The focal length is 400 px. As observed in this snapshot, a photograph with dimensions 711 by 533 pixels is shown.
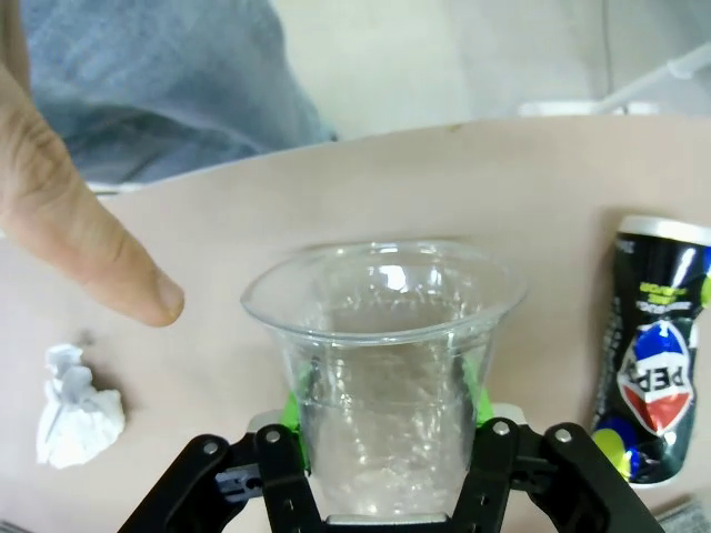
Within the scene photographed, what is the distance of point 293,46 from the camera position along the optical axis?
3.295 ft

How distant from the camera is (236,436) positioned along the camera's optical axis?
18.5cm

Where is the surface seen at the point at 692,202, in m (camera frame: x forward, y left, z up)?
(0.149, -0.169, 0.036)

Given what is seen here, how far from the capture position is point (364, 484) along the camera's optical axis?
0.345 feet

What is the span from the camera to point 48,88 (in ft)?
0.65

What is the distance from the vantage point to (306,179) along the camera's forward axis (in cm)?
16.8

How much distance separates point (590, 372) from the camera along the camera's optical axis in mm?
165

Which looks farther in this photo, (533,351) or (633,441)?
(533,351)

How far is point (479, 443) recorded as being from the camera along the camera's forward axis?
9.5 cm

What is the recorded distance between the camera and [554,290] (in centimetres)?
16.2

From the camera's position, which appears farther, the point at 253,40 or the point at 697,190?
the point at 253,40

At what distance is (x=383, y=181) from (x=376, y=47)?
1001mm

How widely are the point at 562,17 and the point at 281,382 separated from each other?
124.5cm

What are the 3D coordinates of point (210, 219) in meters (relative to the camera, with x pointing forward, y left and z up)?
(0.174, 0.063, 0.025)

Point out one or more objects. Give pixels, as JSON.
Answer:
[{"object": "clear cup", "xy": [383, 322]}]

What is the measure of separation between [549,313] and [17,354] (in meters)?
0.31

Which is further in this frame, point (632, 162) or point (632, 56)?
point (632, 56)

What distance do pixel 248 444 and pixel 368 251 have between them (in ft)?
0.29
